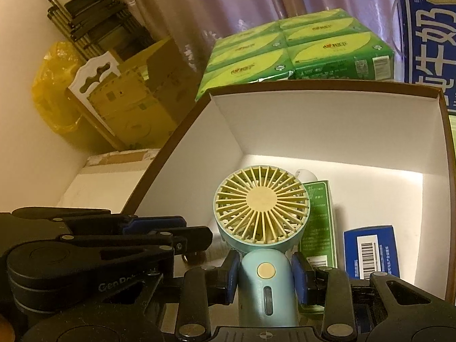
Operator: Any idea how wide the small fan at pixel (261, 204) is?
A) 5.4 cm
B) 10.9 cm
C) 21.8 cm
Robot: A) 5.4 cm
Operator: Report the depth value at the green carton at pixel (363, 55).
A) 25.4 cm
B) 41.5 cm
Robot: A) 25.4 cm
